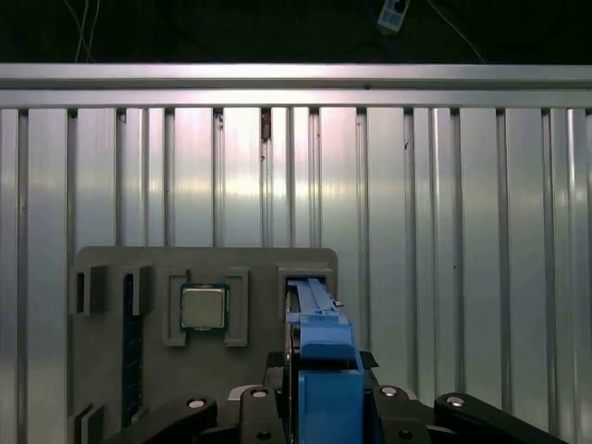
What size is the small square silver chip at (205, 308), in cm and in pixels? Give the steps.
True span ≈ 3.3 cm
Endpoints: (181, 308), (225, 308)
Span in the image = 225 − 181 = 44 px
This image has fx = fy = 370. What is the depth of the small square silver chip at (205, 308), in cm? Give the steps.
Distance from the camera = focal length × true span ÷ span in the image = 370 × 3.3 ÷ 44 = 27.8 cm
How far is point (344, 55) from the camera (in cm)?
115.5
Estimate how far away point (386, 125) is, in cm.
30.9
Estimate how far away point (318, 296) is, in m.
0.192
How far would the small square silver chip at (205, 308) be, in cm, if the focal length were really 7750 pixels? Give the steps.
Distance from the camera = focal length × true span ÷ span in the image = 7750 × 3.3 ÷ 44 = 581.2 cm
